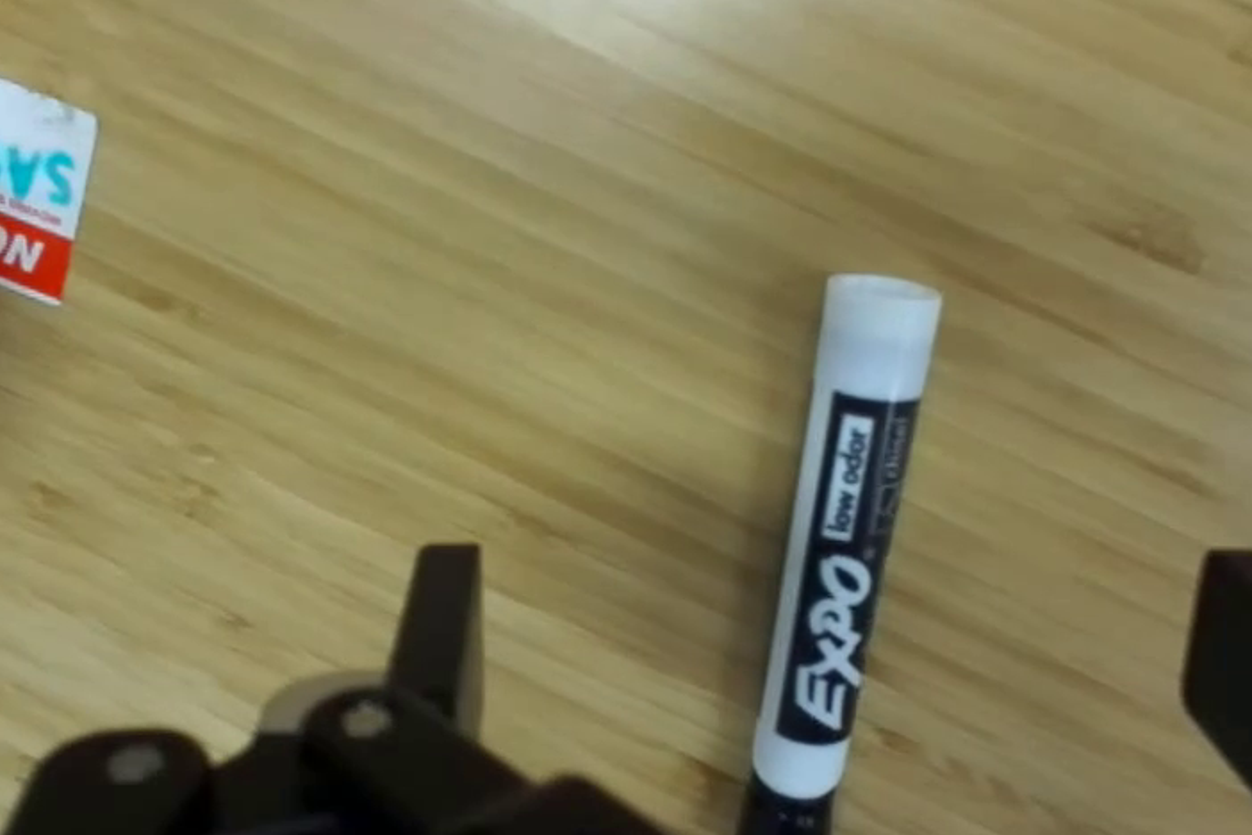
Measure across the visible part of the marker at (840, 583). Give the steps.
True span ≈ 1.7 cm
Endpoints: (784, 574), (880, 591)
Span in the image = √((880 - 784)² + (591 - 574)²) = 97 px
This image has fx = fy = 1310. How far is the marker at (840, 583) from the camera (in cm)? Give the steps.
Distance from the camera = focal length · true span / span in the image = 1310 · 1.7 / 97 = 23.0 cm
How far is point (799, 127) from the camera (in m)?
0.216
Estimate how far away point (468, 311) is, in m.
0.236
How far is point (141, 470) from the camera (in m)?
0.258
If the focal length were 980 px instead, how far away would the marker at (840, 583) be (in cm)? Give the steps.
Distance from the camera = focal length · true span / span in the image = 980 · 1.7 / 97 = 17.2 cm
